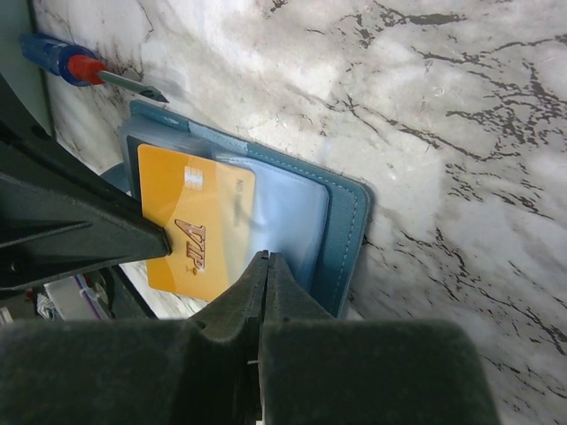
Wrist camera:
Q: Of pixel (401, 298) and pixel (543, 259), is the latter farther from the camera?
A: No
Q: Of pixel (18, 214) and pixel (290, 318), is the latter farther from the camera?
A: No
Q: Of pixel (448, 306) and pixel (233, 162), is the latter farther from the camera?
A: Yes
